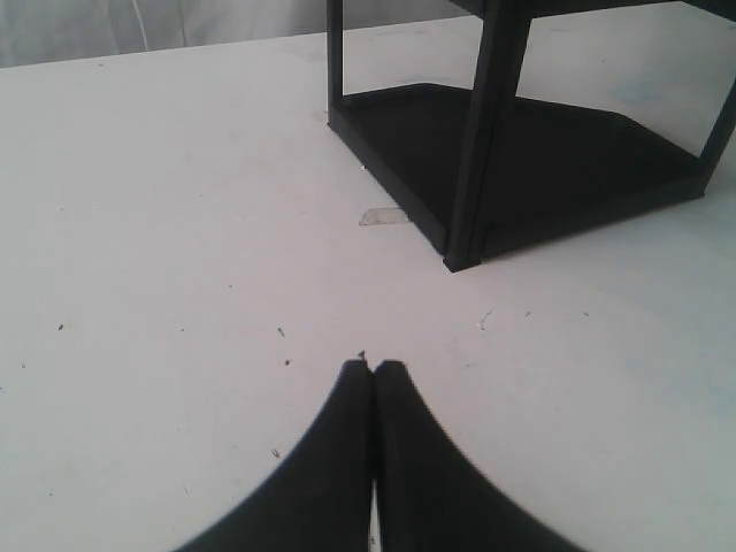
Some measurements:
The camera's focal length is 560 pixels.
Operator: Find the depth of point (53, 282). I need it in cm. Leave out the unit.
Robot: 38.8
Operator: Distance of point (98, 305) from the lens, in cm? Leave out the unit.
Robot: 37.2
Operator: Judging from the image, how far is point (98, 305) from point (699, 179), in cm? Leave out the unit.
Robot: 47.7
